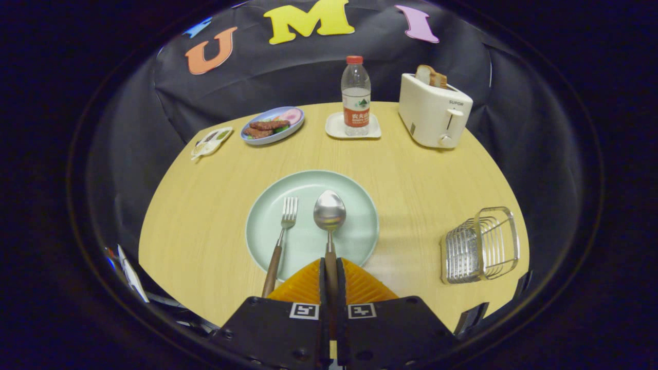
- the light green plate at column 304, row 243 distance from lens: 23.6 centimeters
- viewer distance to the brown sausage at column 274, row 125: 41.6 centimeters
